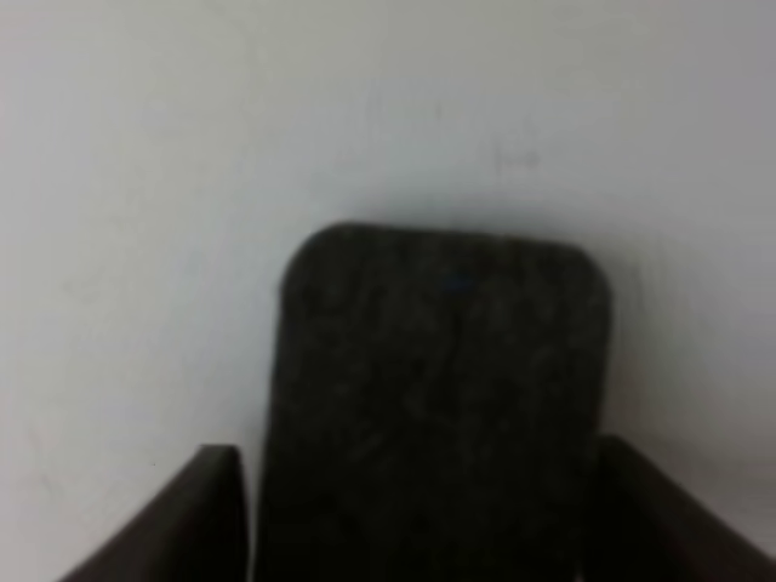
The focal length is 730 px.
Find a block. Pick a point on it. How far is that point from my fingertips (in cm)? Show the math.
Where the fingertips would meet: pixel (413, 483), depth ~ 12.0 cm
Block: pixel (443, 365), depth ~ 10.2 cm
Ahead = object depth - fingertip depth = 10.2 - 12.0 = -1.8 cm
Right of the fingertips ~ 0.3 cm
Down from the fingertips ~ -2.1 cm
Distance = sqrt(ahead**2 + right**2 + down**2) = sqrt((-1.8)**2 + 0.3**2 + (-2.1)**2) = 2.8 cm
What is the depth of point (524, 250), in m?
0.10
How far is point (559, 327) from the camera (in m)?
0.10
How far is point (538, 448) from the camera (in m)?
0.10
